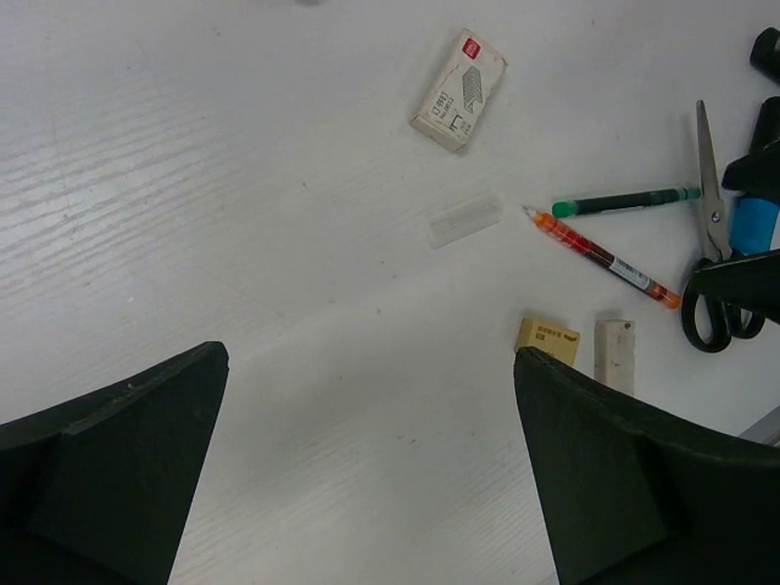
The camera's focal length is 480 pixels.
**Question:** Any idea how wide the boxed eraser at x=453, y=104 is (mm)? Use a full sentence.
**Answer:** To fit around the boxed eraser at x=453, y=104, the fingers should spread 29 mm.

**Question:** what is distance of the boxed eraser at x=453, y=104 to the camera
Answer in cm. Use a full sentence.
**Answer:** The range from the camera to the boxed eraser at x=453, y=104 is 24.1 cm.

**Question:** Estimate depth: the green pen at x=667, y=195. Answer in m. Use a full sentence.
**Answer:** From the lens, the green pen at x=667, y=195 is about 0.289 m away.

